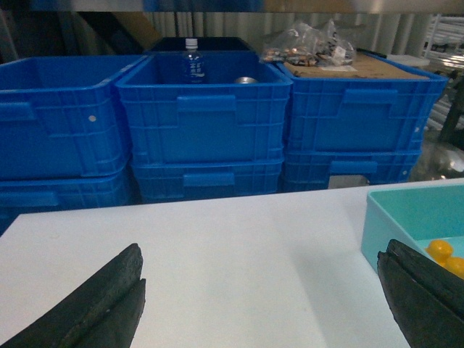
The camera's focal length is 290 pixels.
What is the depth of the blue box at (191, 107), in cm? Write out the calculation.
Real size ≈ 29.1 cm
Opposite edges: (126, 110), (286, 103)
Size in the image = √((286 - 126)² + (110 - 103)²) = 160 px
Depth = focal length × real size / size in the image = 290 × 29.1 / 160 = 52.7 cm
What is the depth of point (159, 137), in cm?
55.4
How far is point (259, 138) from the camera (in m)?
0.58
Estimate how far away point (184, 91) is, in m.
0.51
